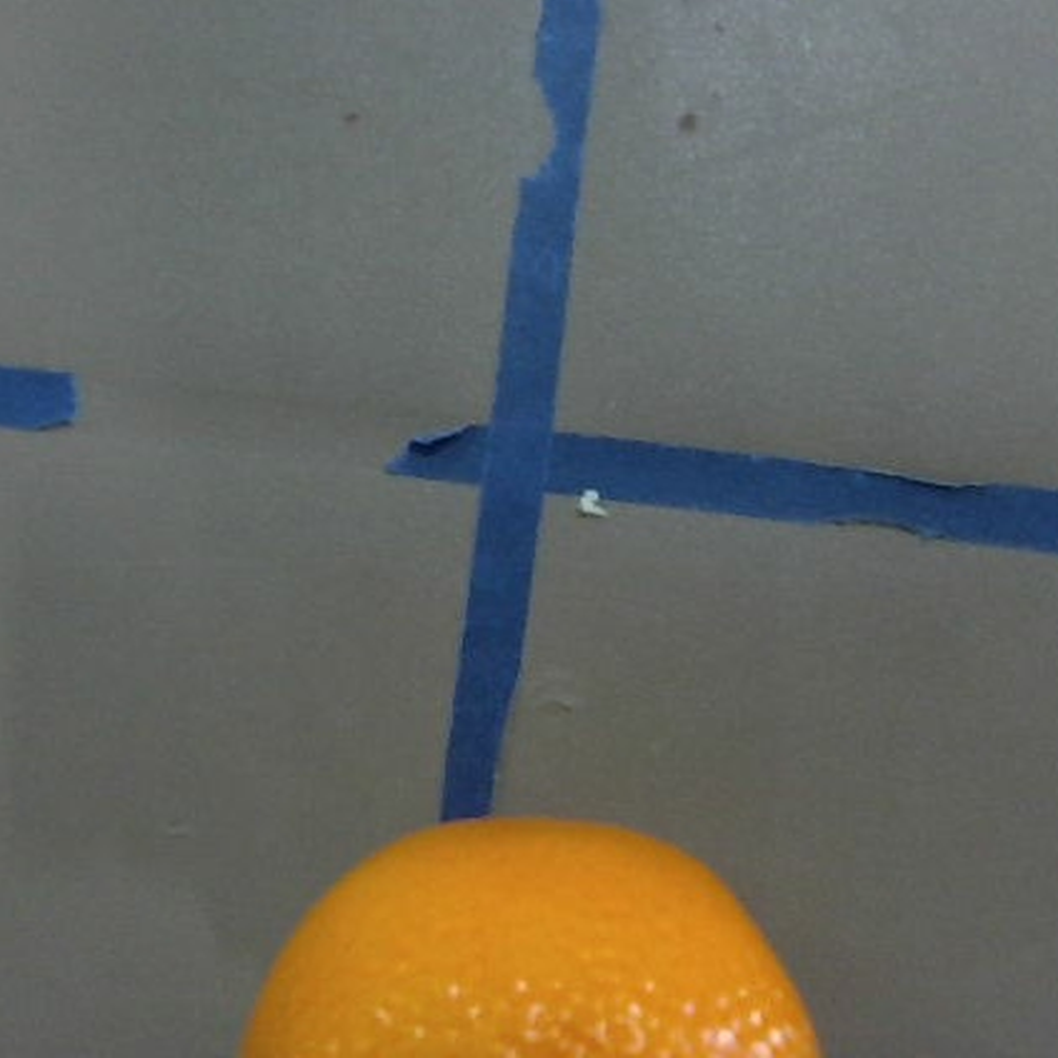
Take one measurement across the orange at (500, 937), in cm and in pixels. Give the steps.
True span ≈ 6.1 cm
Edge pixels: (291, 937), (764, 937)
Span in the image = 764 − 291 = 473 px
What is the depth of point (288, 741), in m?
0.18
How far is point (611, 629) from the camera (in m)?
0.18
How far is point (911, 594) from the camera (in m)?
0.18
